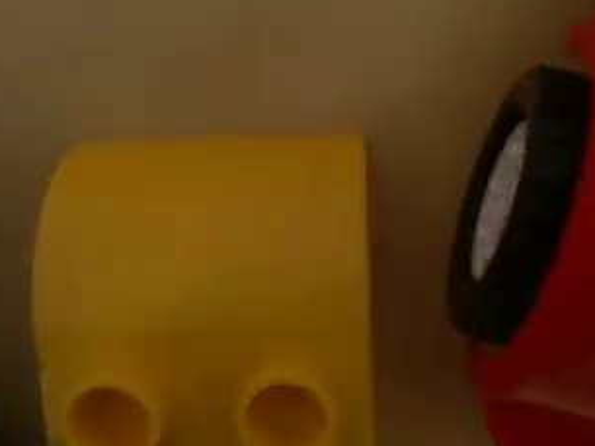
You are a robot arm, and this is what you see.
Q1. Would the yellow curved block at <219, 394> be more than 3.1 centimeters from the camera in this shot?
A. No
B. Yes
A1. B. Yes

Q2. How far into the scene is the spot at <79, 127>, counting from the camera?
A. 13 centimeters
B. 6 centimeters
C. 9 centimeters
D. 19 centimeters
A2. C. 9 centimeters

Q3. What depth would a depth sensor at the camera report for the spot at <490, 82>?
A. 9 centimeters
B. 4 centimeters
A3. A. 9 centimeters

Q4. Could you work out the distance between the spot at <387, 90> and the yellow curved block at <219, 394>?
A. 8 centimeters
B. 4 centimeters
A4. B. 4 centimeters

